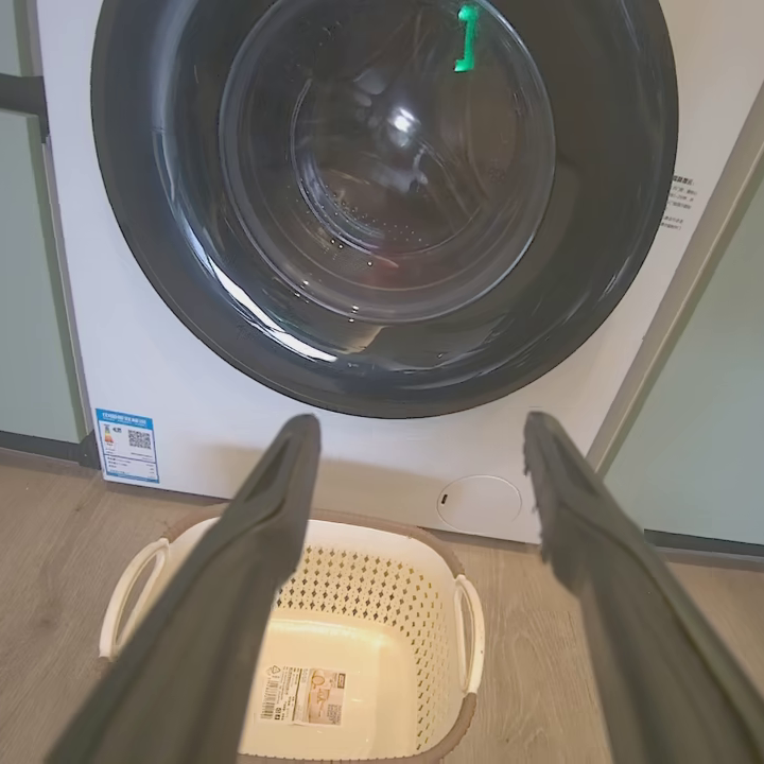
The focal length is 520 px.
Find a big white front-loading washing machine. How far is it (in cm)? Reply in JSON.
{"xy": [371, 178], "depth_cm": 50.1}
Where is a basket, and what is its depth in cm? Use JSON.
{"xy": [367, 680], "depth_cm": 55.9}
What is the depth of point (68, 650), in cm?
53.0
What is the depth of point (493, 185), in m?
0.491
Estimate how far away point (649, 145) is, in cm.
44.0
